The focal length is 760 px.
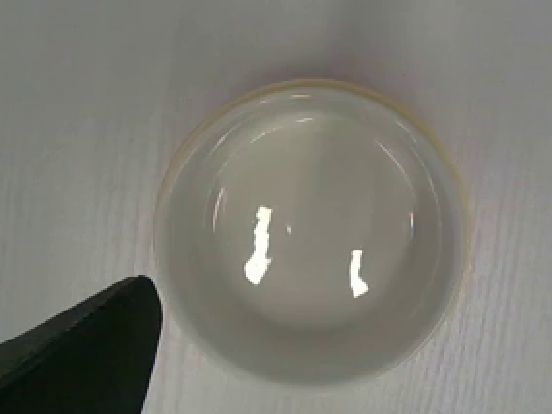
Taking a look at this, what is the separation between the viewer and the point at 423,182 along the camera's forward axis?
1.024 feet

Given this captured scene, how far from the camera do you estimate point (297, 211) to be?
31.5 centimetres

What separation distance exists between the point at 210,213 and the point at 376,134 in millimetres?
75

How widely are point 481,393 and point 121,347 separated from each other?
229mm

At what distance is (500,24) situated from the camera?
305mm

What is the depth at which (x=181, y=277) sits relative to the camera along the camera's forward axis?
0.293 metres

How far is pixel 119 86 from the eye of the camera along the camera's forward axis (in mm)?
320

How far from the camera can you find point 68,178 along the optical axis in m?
0.326

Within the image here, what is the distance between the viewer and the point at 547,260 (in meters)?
0.314

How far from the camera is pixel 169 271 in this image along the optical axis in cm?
28.6

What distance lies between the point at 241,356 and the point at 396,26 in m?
0.147

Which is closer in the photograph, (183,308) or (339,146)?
(183,308)

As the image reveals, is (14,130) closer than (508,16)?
No

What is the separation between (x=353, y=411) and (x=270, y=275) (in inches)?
2.77

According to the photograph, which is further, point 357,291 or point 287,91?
point 357,291

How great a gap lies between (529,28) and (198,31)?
137 millimetres

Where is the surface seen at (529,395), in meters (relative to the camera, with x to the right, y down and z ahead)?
(0.112, 0.084, 0.321)

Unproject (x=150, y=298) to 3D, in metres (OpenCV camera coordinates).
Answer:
(-0.024, 0.018, 0.152)

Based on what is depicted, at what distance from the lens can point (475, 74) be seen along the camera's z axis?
1.011 ft

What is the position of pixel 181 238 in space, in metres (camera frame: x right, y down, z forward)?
(-0.035, 0.012, 0.296)
